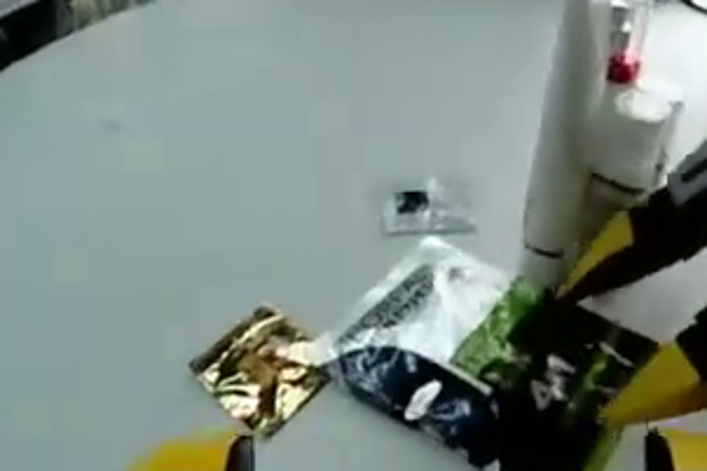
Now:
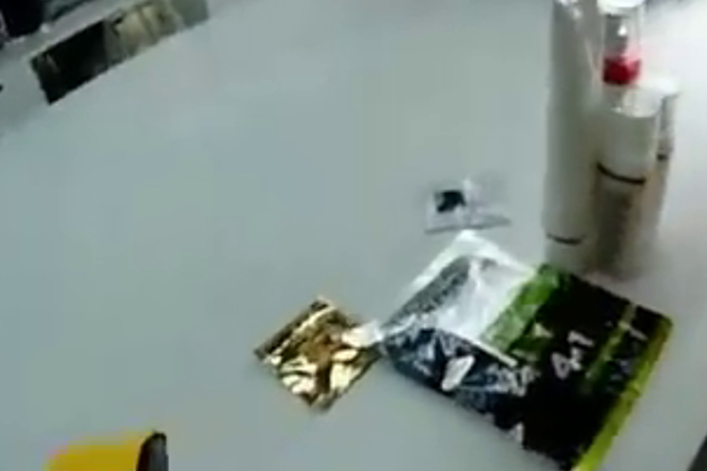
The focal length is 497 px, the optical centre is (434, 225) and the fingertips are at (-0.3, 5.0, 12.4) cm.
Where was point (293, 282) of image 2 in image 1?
[239, 289]
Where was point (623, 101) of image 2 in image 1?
[624, 103]
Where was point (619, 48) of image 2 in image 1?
[622, 45]
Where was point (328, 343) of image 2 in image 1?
[273, 359]
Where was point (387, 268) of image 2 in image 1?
[341, 273]
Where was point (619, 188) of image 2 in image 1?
[612, 198]
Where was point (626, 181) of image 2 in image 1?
[622, 191]
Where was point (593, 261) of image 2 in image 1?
[571, 275]
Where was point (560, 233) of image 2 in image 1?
[541, 244]
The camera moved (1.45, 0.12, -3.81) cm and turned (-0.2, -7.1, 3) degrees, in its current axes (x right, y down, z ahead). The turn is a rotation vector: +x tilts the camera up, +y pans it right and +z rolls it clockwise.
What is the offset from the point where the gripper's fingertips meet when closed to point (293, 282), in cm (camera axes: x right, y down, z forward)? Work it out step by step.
Match in image 1: (239, 289)
Lens distortion: too large to triangulate
Depth by eye ≈ 34.3 cm
Right of the camera ≈ -10.0 cm
Down from the camera ≈ 4.0 cm
Offset = (right, down, depth) − fingertips = (-10.0, 4.0, 34.3) − (-0.3, 5.0, 12.4) = (-9.7, -1.0, 21.9) cm
Between the fingers? no
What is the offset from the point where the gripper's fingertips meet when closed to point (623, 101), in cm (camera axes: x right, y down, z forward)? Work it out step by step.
Match in image 1: (624, 103)
Lens distortion: large, but it has little effect on this depth
Without the rotation = (624, 103) rotated by (0.2, 7.1, -3) degrees = (691, 82)
Disparity in x = 691 − 623 = 68 px
Pixels from centre = 691 − 434 = 257 px
Depth = (focal length × move right − pixels from centre × move ahead) / disparity = (497 × 1.45 − 257 × (-3.81)) / 68 = (720.65 − (-979.17)) / 68 = 1699.82 / 68 = 25.0 cm
Right of the camera ≈ 10.3 cm
Down from the camera ≈ -6.7 cm
Offset = (right, down, depth) − fingertips = (10.3, -6.7, 25.0) − (-0.3, 5.0, 12.4) = (10.6, -11.7, 12.6) cm
Between the fingers? no
